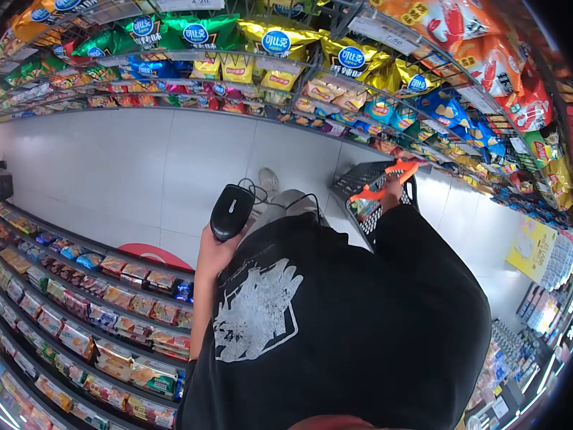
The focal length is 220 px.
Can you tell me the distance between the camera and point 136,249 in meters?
1.430

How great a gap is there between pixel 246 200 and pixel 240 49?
0.429 metres

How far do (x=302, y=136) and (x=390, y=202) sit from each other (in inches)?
34.88

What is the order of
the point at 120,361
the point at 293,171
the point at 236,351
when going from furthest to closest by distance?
the point at 293,171 → the point at 120,361 → the point at 236,351

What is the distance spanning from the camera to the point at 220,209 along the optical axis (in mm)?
384

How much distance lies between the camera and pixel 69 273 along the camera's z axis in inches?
36.65

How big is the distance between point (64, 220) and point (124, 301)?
889 mm

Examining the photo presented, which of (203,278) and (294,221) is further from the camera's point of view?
(294,221)

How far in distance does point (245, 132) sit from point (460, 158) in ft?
4.162

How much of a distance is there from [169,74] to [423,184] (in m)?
1.922

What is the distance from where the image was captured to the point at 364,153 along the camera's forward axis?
1.351m

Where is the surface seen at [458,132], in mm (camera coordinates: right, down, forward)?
(518, -238, 467)

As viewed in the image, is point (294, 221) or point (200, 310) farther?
point (294, 221)

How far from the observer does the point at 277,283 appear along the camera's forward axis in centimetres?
31.8

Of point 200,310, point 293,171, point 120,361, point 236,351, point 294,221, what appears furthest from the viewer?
point 293,171

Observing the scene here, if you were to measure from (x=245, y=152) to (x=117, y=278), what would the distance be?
127.8cm

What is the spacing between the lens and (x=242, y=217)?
0.396 m

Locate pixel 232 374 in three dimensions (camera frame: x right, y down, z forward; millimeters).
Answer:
(-58, 190, 205)

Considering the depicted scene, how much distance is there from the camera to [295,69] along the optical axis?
434 mm

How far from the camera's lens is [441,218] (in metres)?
1.645

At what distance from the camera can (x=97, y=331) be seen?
820mm

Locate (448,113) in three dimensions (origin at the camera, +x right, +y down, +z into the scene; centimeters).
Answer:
(42.0, -24.8, 39.9)

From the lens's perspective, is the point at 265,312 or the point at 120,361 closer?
the point at 265,312
